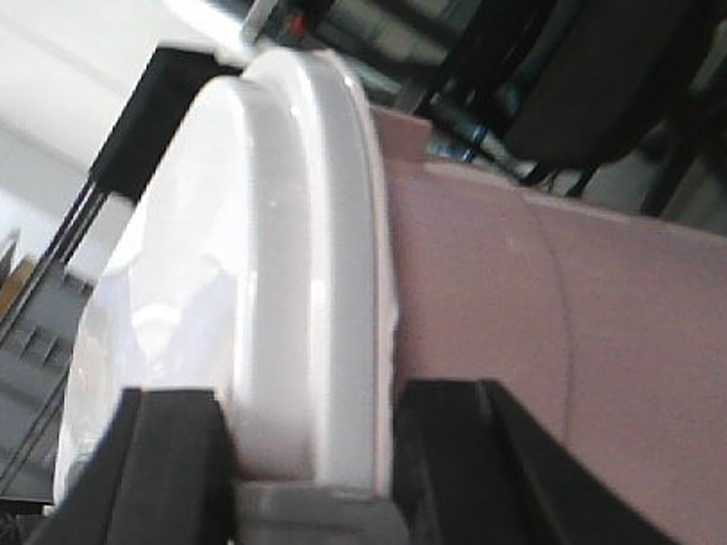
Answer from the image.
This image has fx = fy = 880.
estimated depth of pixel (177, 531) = 88 millimeters
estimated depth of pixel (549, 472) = 96 millimeters
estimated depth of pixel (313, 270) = 127 millimeters
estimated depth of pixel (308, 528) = 107 millimeters
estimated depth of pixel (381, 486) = 117 millimeters
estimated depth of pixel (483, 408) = 108 millimeters
